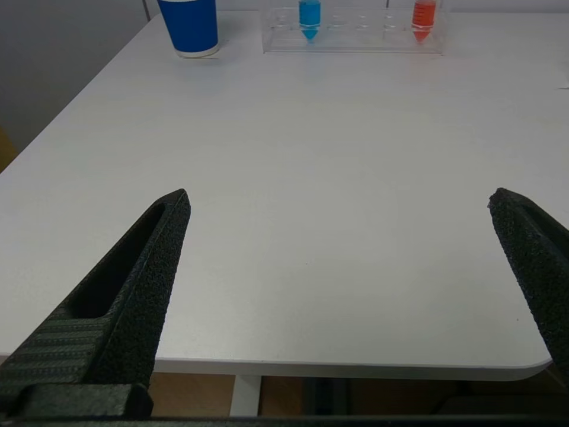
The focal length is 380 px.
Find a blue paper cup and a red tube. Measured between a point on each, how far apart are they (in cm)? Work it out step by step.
Blue paper cup: at (191, 26), depth ≈ 47.8 cm
Red tube: at (423, 18), depth ≈ 50.5 cm
Difference in the image plane ≈ 30.1 cm
Depth difference = 50.5 - 47.8 = 2.7 cm
Distance = sqrt(difference in the image plane^2 + depth difference^2) = sqrt(30.1^2 + 2.7^2) = 30.2 cm
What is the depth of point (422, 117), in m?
0.40
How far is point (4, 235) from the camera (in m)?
0.28
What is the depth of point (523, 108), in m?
0.41
